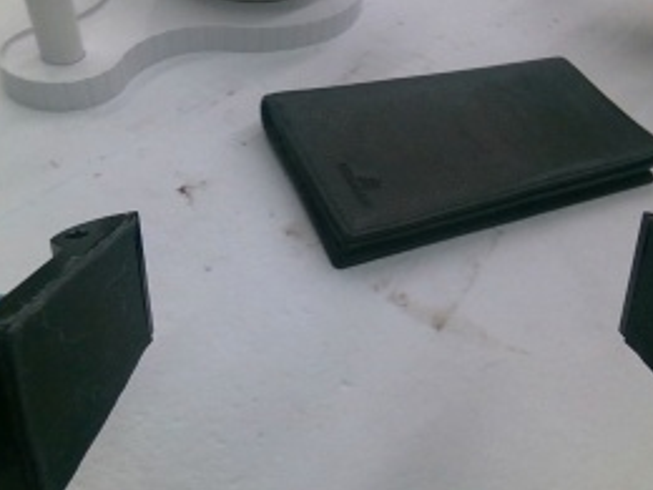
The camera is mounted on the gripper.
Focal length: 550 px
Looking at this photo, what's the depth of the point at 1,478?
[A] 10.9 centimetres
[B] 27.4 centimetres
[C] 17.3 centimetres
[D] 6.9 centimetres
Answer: [D]
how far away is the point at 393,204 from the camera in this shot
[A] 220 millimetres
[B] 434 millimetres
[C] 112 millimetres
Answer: [A]
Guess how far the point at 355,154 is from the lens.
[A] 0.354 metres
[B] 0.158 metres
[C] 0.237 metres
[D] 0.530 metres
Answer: [C]
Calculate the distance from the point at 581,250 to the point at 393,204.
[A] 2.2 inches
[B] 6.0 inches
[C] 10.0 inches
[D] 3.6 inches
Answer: [D]
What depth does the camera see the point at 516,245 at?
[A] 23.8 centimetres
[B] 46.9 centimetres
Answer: [A]
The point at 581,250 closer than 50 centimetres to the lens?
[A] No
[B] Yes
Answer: [B]
